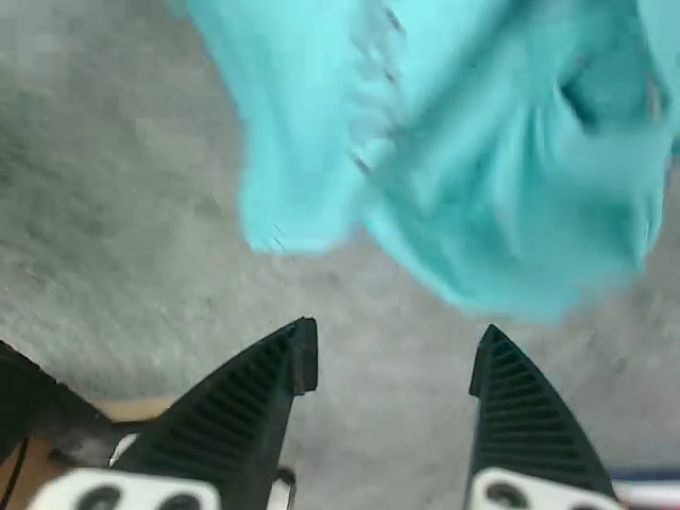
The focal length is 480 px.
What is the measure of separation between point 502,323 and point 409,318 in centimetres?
4.3

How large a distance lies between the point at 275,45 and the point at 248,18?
0.041ft

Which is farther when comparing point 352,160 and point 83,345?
point 83,345

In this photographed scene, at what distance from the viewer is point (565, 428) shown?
0.088 metres

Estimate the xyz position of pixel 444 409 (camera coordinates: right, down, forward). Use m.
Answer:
(0.047, 0.078, 0.244)

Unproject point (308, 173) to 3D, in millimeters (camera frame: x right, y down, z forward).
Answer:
(-17, -33, 192)

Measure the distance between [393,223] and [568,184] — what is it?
2.78 inches

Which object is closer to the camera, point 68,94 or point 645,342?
point 68,94

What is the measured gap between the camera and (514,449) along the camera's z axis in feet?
0.274

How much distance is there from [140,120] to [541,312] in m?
0.188

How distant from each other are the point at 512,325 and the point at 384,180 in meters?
0.093

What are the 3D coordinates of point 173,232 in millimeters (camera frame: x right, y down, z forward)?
(-77, -10, 206)

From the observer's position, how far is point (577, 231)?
0.199 m

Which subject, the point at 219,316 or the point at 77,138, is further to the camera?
the point at 219,316

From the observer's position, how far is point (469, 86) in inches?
6.91

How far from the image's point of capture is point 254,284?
0.705ft

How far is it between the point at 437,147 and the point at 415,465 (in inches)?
6.85

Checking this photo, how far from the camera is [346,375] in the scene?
23.6cm

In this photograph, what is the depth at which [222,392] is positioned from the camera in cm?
10.0

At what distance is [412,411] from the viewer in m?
0.245

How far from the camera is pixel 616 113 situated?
0.590ft
